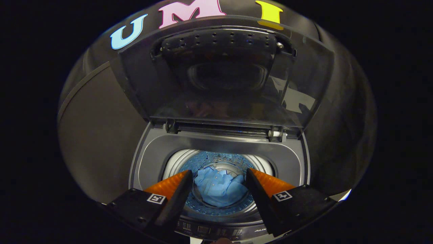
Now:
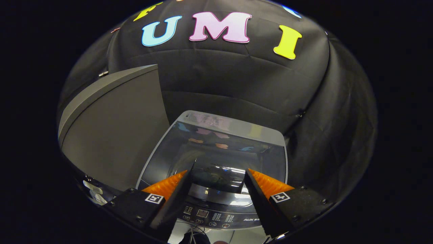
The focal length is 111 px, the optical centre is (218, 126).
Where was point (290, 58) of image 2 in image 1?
[278, 29]
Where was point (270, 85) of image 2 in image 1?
hidden
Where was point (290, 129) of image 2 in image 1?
hidden
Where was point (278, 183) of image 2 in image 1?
on the gripper
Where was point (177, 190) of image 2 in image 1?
on the gripper
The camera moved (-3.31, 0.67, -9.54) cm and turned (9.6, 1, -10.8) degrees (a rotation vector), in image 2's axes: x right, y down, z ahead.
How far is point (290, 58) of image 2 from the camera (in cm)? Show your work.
In image 1: (278, 29)
Lens distortion: too large to triangulate
Depth: about 44.0 cm
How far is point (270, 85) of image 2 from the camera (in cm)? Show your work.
In image 1: hidden, so can't triangulate
Depth: about 61.2 cm
